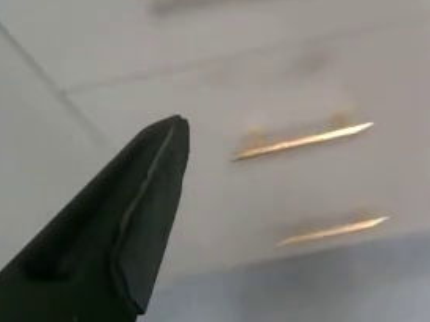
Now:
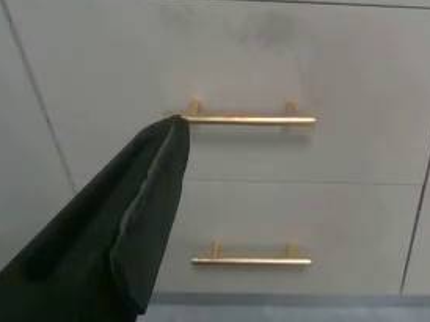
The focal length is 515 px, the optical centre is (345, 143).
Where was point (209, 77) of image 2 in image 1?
[259, 111]
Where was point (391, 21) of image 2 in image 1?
[412, 29]
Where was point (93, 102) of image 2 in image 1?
hidden
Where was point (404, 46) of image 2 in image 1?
[427, 44]
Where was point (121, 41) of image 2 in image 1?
[176, 105]
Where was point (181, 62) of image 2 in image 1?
[231, 106]
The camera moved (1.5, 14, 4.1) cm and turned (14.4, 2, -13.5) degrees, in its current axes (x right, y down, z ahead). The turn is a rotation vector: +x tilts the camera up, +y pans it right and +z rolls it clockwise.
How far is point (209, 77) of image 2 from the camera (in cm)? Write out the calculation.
In image 1: (259, 111)
Lens distortion: small
Corrected for the turn = (259, 111) rotated by (-14.4, -2, 13.5) degrees = (234, 219)
Disparity in y = 219 - 77 = 142 px
Pixels from centre = 219 - 143 = 76 px
Depth = (focal length * move down - pixels from centre * move ahead) / disparity = (515 * 14 - 76 * 4.1) / 142 = (7210 - 311.6) / 142 = 6898.4 / 142 = 48.6 cm
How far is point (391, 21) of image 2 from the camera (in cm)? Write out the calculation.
In image 1: (412, 29)
Lens distortion: small
Corrected for the turn = (412, 29) rotated by (-14.4, -2, 13.5) degrees = (402, 175)
Disparity in y = 175 - 21 = 154 px
Pixels from centre = 175 - 143 = 32 px
Depth = (focal length * move down - pixels from centre * move ahead) / disparity = (515 * 14 - 32 * 4.1) / 154 = (7210 - 131.2) / 154 = 7078.8 / 154 = 46.0 cm
